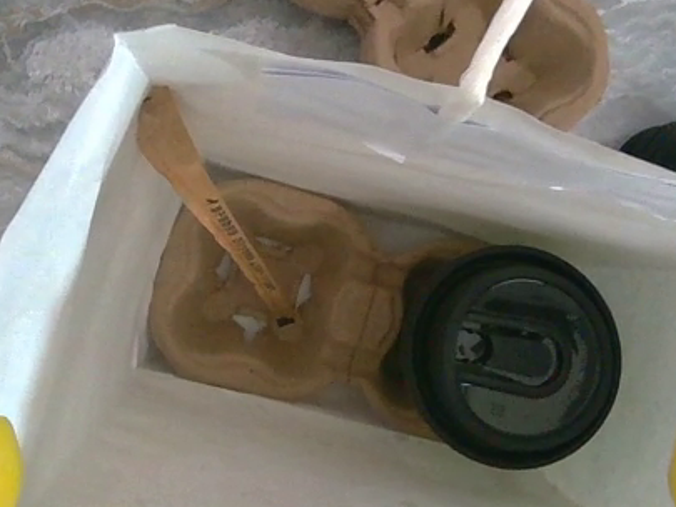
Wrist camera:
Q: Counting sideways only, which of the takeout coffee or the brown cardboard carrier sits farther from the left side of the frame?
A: the takeout coffee
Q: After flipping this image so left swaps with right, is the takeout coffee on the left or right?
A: left
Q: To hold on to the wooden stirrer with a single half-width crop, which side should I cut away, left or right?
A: right
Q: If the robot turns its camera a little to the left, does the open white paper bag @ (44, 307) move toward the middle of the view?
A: yes
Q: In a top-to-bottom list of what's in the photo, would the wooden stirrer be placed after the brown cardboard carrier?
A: no
